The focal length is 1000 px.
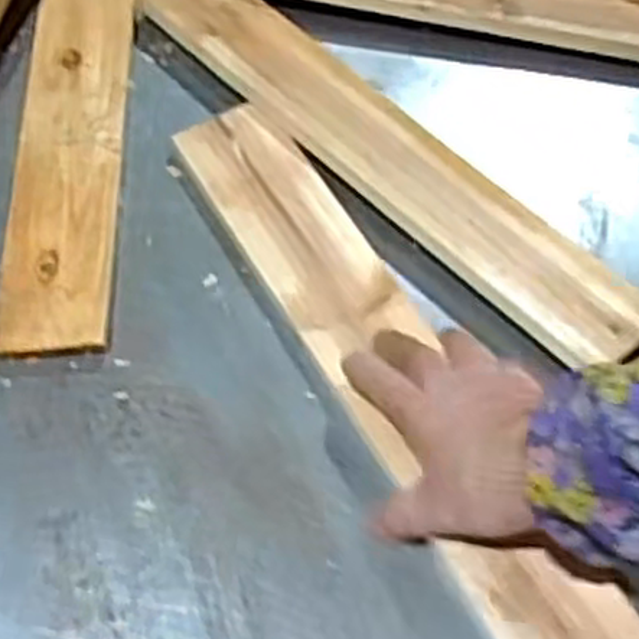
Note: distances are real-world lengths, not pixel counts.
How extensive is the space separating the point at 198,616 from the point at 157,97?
41.1cm

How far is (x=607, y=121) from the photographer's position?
781 mm

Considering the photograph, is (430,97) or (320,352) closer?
(320,352)

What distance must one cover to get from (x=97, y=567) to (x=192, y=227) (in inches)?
10.18

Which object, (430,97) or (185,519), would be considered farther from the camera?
(430,97)

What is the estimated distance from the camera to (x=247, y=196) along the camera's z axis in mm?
733

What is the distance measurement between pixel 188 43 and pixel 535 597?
1.607ft

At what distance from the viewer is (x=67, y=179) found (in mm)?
731

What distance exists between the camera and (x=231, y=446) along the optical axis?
646 mm

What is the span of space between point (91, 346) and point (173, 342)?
56mm

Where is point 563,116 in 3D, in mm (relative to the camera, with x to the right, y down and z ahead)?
(183, -152, 781)

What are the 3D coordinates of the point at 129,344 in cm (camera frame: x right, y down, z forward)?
(-13.2, 1.8, 68.3)

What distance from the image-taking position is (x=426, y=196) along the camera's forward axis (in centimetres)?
72.3

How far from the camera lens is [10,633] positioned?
57.9cm

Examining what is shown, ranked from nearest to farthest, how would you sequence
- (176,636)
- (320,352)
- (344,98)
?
1. (176,636)
2. (320,352)
3. (344,98)

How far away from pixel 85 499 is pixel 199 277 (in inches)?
7.07

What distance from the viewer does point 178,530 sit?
0.614 m

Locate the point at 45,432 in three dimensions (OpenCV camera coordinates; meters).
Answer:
(-0.181, 0.075, 0.647)

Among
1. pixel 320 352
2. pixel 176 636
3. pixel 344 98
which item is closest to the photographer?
pixel 176 636

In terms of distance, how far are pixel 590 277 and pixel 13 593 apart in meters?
0.431

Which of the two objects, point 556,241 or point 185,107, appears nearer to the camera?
point 556,241

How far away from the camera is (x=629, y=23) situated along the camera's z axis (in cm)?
80.0

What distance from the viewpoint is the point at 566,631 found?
0.572 m
